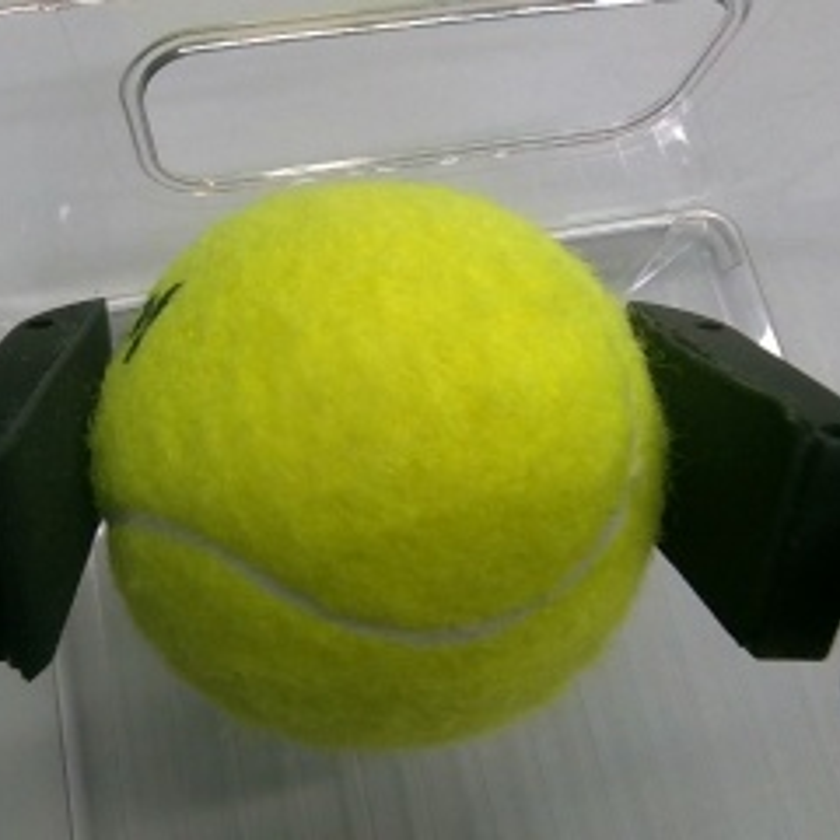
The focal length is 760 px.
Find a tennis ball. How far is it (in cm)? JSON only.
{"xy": [432, 589], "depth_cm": 7.7}
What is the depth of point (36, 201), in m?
0.151
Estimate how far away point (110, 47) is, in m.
0.162
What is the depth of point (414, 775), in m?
0.130
